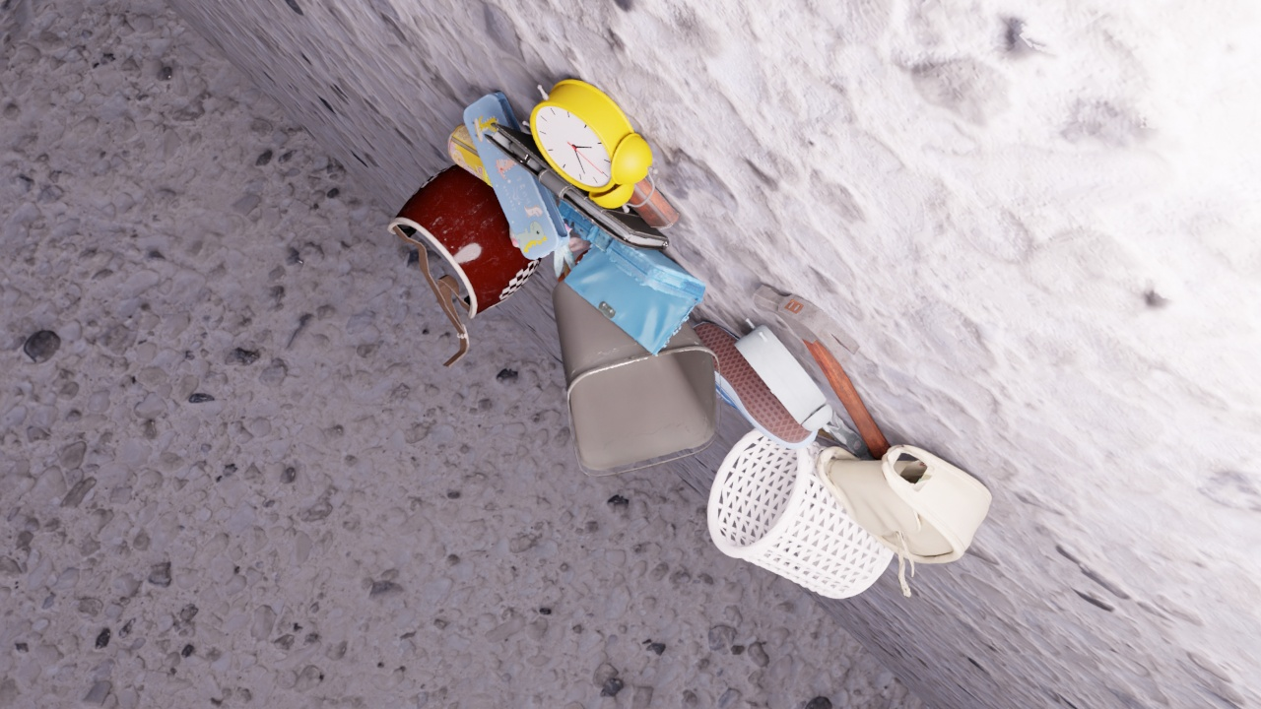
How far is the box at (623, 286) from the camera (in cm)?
111.8
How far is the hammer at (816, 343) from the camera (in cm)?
102.3
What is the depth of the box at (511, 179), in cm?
113.0
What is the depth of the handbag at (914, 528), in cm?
105.1
